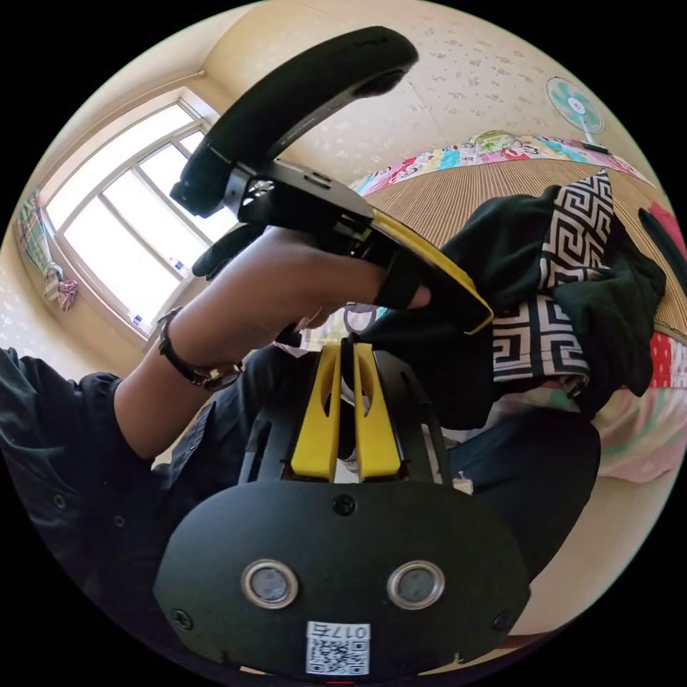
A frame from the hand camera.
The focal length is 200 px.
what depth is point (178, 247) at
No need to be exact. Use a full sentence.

The distance from the camera to point (178, 247) comes out to 1.2 m.

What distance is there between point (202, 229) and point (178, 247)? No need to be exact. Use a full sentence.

The Euclidean distance from point (202, 229) to point (178, 247) measures 0.3 m.

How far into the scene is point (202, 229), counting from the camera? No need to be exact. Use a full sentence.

The camera depth at point (202, 229) is 1.3 m.

